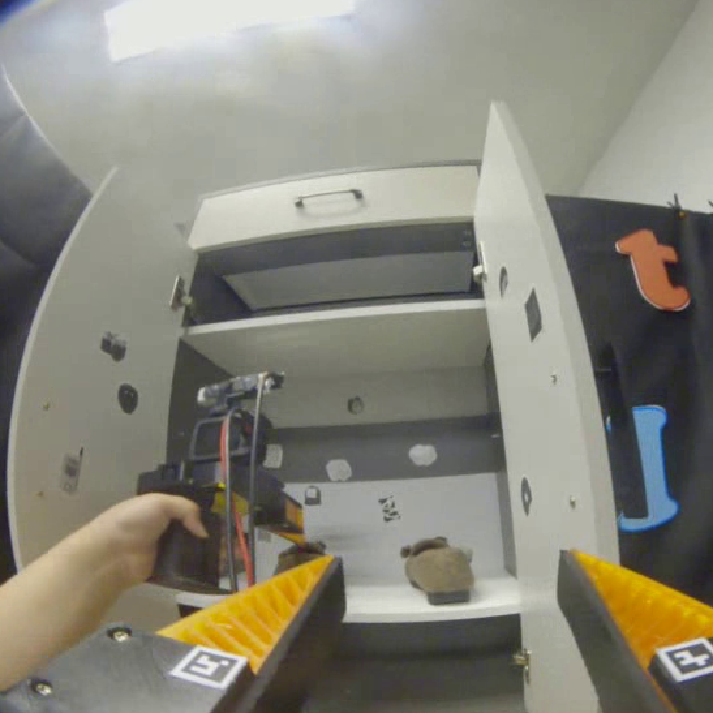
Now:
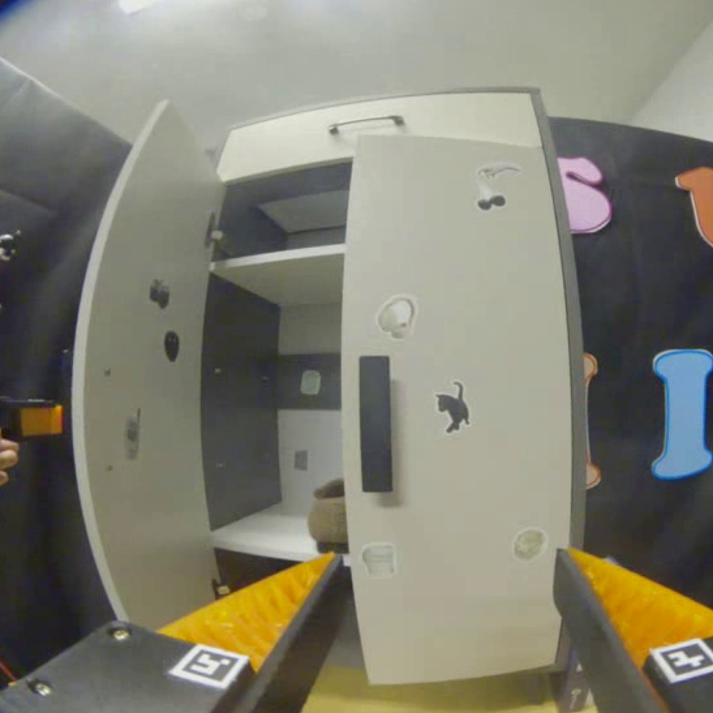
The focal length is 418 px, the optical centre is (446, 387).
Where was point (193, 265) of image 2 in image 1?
[159, 327]
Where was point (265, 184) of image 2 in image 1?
[233, 254]
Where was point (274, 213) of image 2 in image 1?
[240, 287]
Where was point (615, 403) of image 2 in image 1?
hidden
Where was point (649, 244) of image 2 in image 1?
[594, 309]
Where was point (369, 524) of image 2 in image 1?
hidden
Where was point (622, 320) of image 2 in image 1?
hidden
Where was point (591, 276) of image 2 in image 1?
hidden
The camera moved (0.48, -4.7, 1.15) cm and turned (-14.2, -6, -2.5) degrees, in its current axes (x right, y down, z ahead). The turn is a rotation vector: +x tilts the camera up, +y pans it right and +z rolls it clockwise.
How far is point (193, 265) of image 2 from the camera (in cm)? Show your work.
Match in image 1: (159, 327)
Lens distortion: too large to triangulate
Depth by eye ~ 47.9 cm
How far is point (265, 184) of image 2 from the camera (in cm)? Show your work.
Match in image 1: (233, 254)
Lens distortion: too large to triangulate
Depth by eye ~ 54.8 cm
